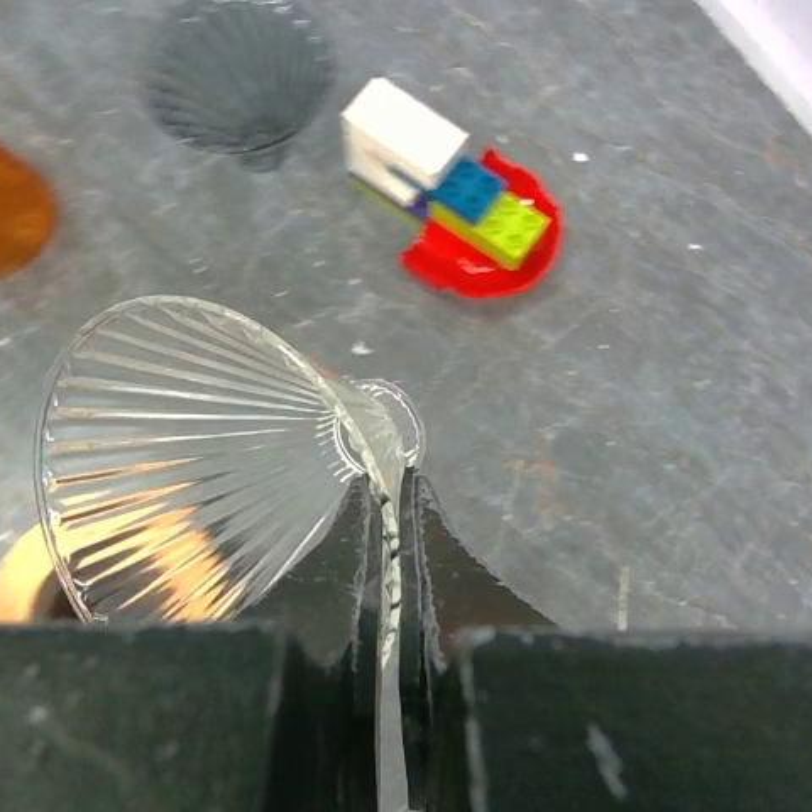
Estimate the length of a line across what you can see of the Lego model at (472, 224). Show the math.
True size ≈ 14.8 cm
Opposite edges: (343, 139), (546, 272)
Apparent size = √((546 − 343)² + (272 − 139)²) = 243 px
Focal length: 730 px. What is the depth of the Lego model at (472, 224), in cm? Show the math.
Depth = focal length × true size / apparent size = 730 × 14.8 / 243 = 44.5 cm
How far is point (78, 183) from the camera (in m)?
0.490
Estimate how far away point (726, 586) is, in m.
0.438
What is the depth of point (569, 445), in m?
0.456
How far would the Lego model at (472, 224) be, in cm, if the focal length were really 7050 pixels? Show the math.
Depth = focal length × true size / apparent size = 7050 × 14.8 / 243 = 429.4 cm
